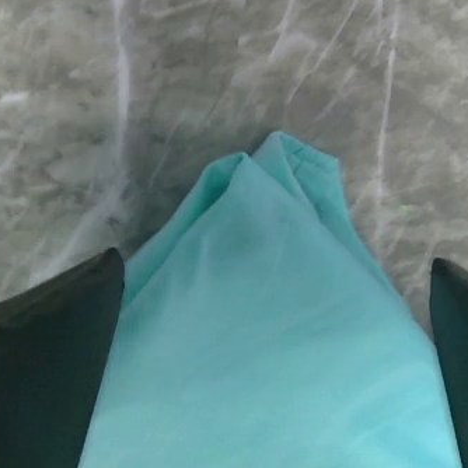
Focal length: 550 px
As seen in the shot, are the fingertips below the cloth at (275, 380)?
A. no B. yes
A.
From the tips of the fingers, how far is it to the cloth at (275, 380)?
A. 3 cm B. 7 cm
B.
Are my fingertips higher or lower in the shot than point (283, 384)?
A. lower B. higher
B.
